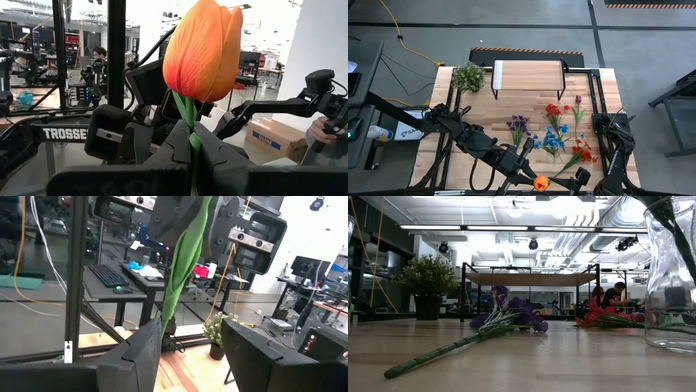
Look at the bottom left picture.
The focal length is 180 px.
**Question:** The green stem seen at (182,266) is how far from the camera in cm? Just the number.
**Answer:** 11.0

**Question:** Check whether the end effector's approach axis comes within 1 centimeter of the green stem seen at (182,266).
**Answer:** No.

